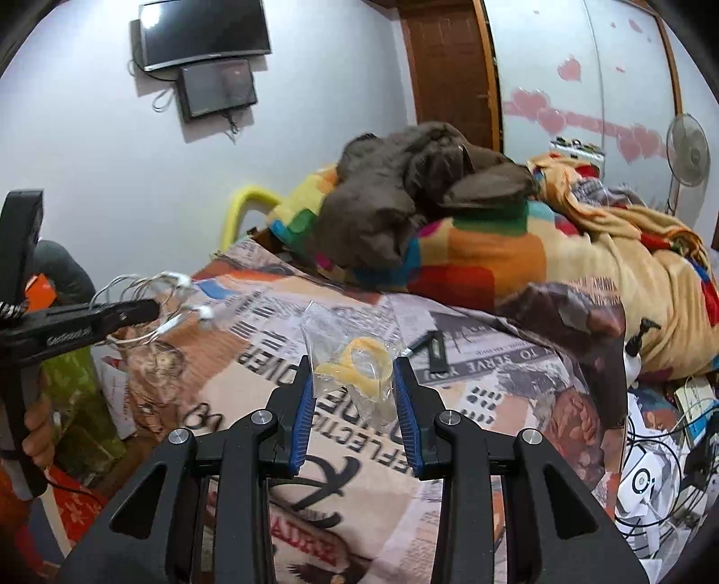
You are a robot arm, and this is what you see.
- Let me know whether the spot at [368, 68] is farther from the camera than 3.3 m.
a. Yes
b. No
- b
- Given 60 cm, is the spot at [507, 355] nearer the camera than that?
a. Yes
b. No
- a
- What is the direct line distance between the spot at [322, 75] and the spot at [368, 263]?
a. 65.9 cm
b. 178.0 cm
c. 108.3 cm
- b
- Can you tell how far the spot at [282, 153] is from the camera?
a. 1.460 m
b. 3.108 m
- a
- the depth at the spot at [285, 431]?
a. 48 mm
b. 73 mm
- b
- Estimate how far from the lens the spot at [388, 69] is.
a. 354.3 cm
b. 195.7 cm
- b
